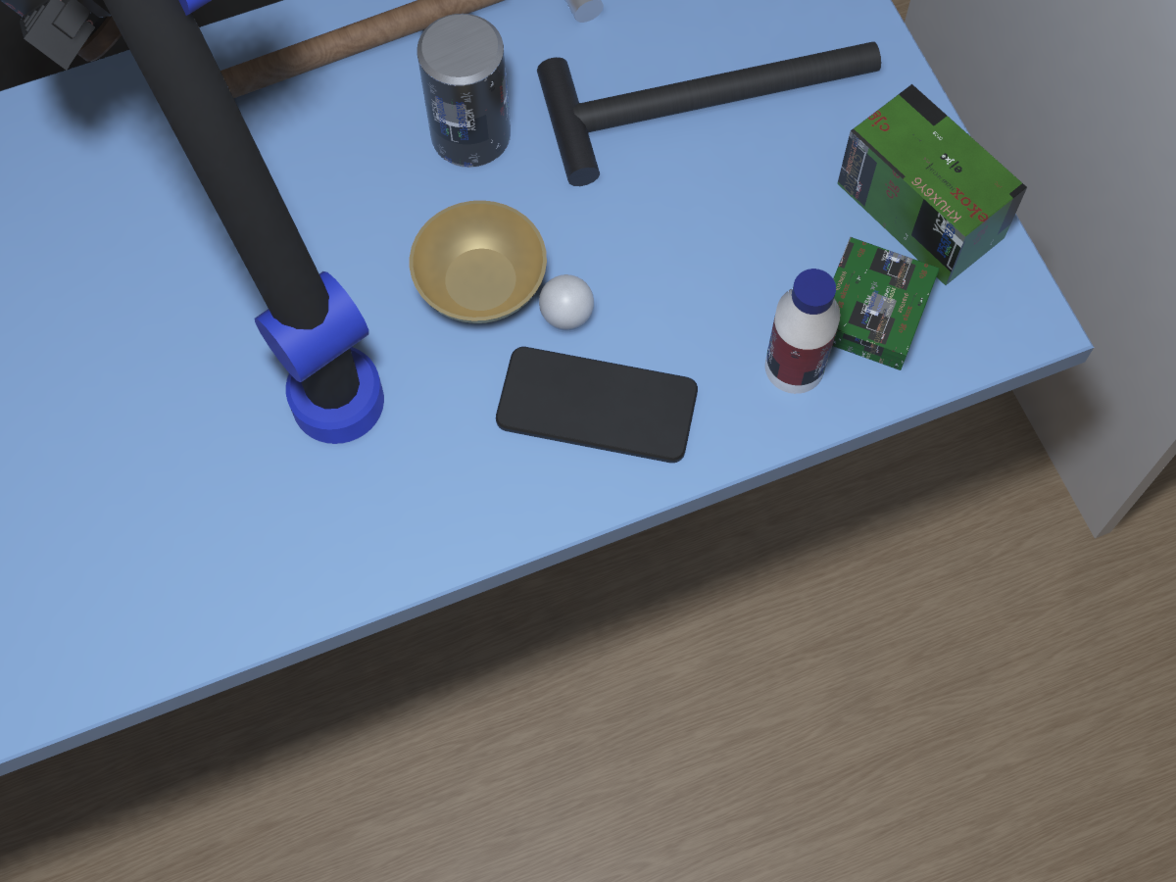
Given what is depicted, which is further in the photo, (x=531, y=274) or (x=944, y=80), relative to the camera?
(x=944, y=80)

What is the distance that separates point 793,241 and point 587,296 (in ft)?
0.597

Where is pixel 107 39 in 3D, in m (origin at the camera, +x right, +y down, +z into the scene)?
(-0.336, -0.280, 1.153)

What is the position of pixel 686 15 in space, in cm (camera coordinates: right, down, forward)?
(8.4, -36.4, 141.4)

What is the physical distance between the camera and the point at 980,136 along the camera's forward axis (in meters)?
1.784

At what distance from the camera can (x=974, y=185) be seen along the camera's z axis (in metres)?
1.255

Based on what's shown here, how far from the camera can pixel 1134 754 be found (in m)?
1.773

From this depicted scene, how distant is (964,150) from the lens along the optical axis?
1.267 metres

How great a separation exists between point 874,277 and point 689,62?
0.862 feet

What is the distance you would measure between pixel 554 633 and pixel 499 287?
0.622 m

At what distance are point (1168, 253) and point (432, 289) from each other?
26.82 inches

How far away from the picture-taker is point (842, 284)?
1278mm

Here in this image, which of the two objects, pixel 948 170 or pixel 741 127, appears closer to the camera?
pixel 948 170

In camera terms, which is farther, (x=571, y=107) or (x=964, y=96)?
(x=964, y=96)

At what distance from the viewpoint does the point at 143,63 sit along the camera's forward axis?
0.945 metres

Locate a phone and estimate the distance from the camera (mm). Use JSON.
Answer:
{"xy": [597, 404], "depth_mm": 1261}

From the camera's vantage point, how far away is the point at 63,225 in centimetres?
133.5

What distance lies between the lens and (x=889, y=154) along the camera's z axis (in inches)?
49.84
